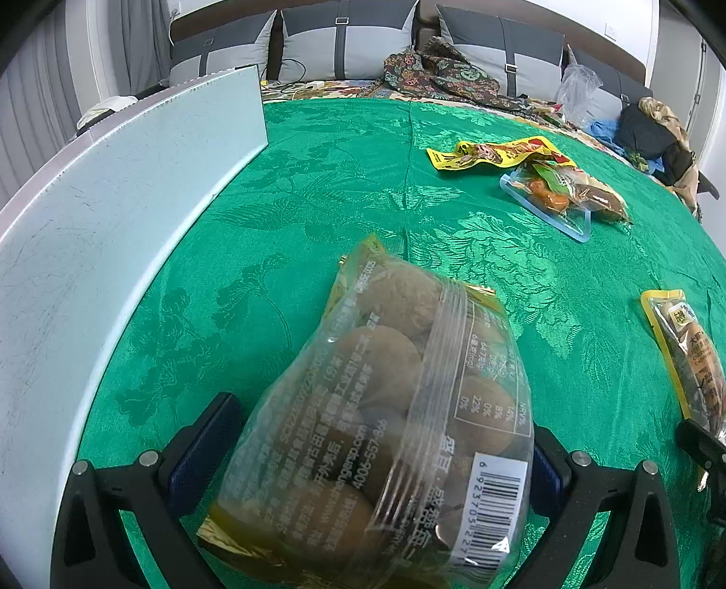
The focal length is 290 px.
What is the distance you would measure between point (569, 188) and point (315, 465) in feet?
0.878

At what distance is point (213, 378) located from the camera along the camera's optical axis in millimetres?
119

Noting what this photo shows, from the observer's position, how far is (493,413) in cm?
6.9

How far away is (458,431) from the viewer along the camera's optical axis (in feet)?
0.213

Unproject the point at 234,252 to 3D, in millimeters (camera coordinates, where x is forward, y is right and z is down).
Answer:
(172, -82, -28)

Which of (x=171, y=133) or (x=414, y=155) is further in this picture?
(x=414, y=155)

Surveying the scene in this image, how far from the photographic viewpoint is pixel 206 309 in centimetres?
14.4

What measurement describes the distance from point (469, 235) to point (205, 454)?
7.37 inches

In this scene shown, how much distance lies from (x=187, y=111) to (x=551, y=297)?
10.84 inches

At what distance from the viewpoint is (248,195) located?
0.714 ft

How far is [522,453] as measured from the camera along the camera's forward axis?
0.062m

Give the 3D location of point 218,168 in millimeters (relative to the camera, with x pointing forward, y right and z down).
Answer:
(213, -125, -111)

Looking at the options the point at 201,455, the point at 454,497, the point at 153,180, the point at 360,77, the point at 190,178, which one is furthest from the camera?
the point at 360,77

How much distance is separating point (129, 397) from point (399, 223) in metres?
0.194

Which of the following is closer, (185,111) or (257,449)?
(257,449)

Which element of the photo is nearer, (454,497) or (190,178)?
(454,497)

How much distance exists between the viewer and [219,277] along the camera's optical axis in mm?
159

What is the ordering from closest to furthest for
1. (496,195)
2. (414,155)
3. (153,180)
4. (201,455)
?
1. (201,455)
2. (153,180)
3. (496,195)
4. (414,155)

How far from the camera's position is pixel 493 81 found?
778 millimetres

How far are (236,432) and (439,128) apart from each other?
384 millimetres

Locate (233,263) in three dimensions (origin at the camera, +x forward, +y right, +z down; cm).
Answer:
(16.6, -7.9, -2.0)

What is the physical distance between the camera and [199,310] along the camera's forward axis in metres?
0.144

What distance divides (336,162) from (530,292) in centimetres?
19.8
